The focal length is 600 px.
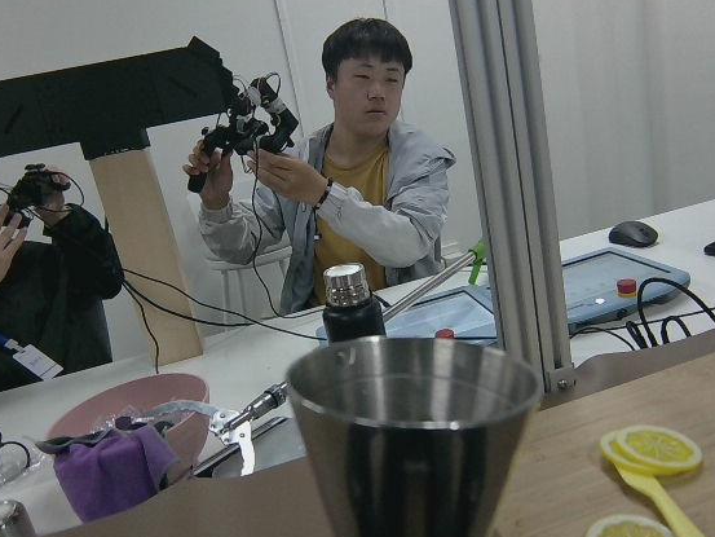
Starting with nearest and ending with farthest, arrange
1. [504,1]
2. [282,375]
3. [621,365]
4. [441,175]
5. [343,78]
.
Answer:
[504,1], [621,365], [282,375], [343,78], [441,175]

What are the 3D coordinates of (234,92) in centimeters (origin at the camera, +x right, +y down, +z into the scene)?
(-21.7, -31.1, 105.7)

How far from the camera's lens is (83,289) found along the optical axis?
137.8 cm

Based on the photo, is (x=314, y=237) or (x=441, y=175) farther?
(x=314, y=237)

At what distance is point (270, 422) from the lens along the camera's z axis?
2.572ft

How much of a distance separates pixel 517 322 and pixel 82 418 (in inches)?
22.18

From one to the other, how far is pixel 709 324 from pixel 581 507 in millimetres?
564

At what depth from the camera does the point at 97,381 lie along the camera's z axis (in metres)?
1.10

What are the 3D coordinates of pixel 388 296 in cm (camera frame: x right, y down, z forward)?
(6.3, 5.8, 122.7)

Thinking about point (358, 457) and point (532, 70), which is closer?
point (358, 457)

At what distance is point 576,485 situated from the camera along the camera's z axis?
0.44 meters

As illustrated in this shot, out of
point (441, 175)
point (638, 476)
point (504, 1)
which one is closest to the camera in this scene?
point (638, 476)

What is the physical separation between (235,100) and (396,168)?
441mm

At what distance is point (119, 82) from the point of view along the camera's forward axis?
0.98 meters

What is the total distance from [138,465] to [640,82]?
2340 mm

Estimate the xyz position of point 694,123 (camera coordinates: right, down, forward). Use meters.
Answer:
(1.223, -0.526, 2.173)

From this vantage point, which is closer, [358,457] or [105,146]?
[358,457]

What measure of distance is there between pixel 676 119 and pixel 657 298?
1.60 m

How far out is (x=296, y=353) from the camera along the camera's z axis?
1.04 metres

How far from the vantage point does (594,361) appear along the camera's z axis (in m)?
0.61

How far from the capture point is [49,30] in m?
2.07

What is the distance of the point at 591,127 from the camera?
2.59 meters

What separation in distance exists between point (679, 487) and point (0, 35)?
2373 millimetres
